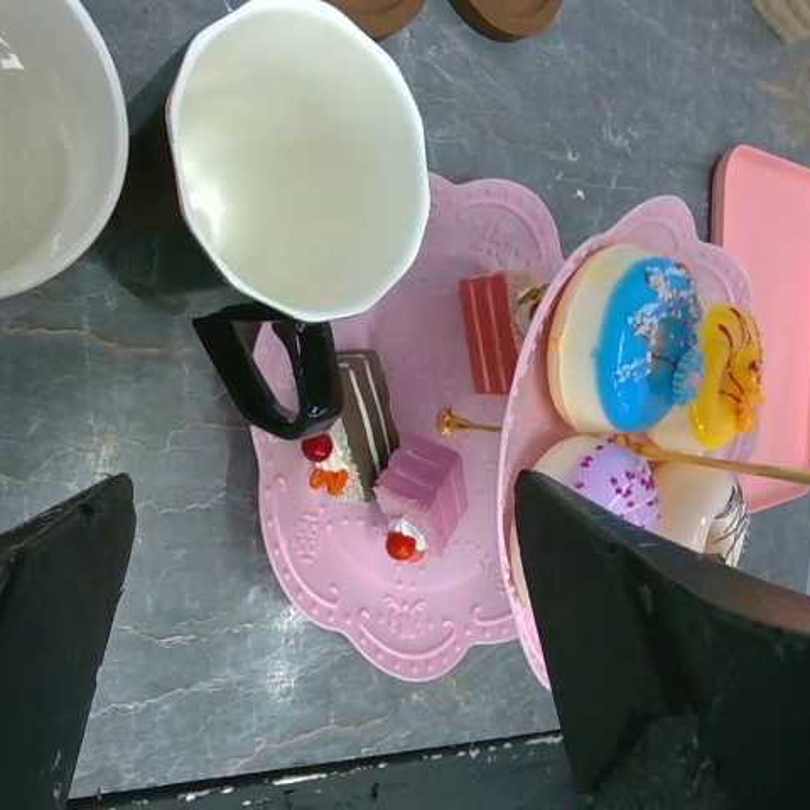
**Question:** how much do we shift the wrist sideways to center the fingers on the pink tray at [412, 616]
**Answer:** 1.8 in to the right

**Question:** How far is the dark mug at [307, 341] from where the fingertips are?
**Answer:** 2.3 in

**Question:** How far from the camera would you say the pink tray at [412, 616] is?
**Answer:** 13.7 in

